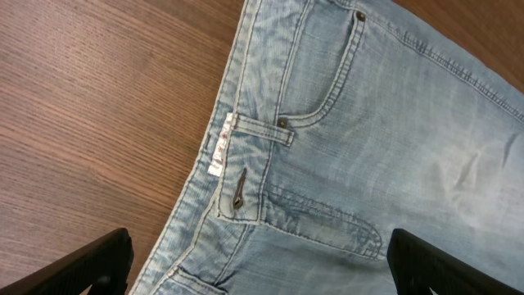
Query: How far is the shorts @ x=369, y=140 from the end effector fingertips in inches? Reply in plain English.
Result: Distance from the claw tips to the shorts @ x=369, y=140 is estimated at 7.7 inches.
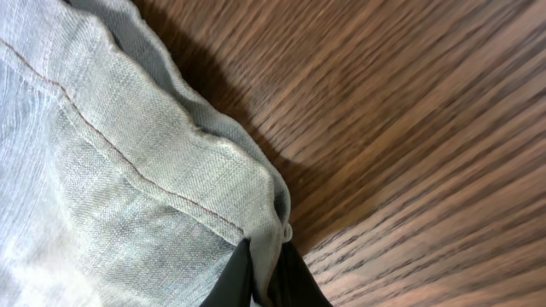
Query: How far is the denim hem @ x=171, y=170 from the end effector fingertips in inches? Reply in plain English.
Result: Distance from the claw tips to the denim hem @ x=171, y=170 is estimated at 1.7 inches.
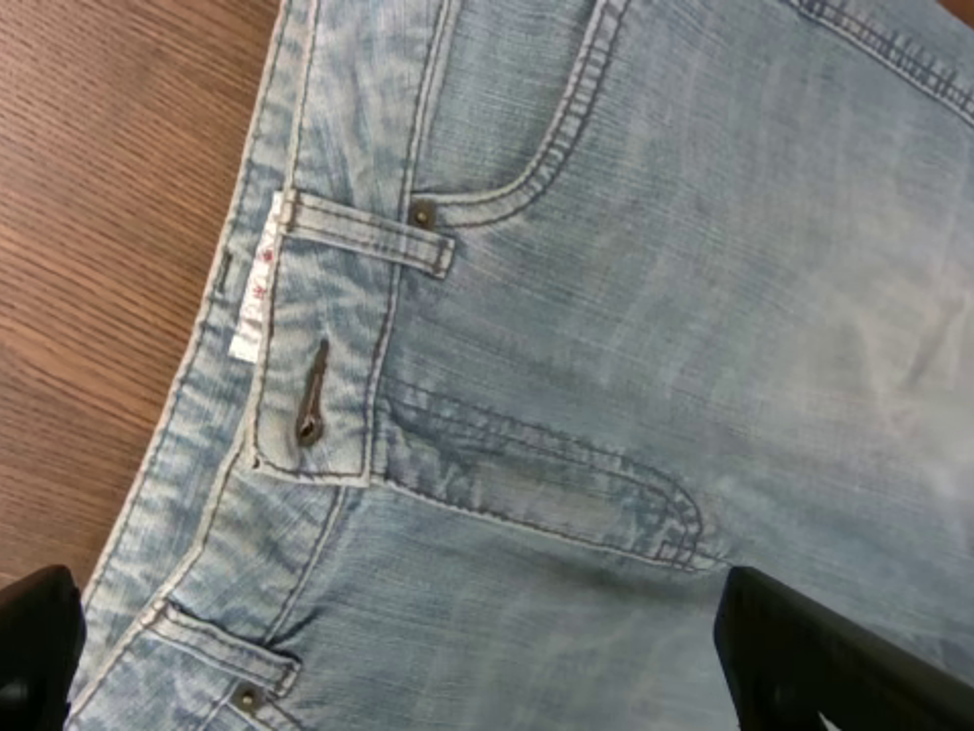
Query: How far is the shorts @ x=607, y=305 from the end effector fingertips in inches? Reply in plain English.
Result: Distance from the claw tips to the shorts @ x=607, y=305 is estimated at 6.3 inches.
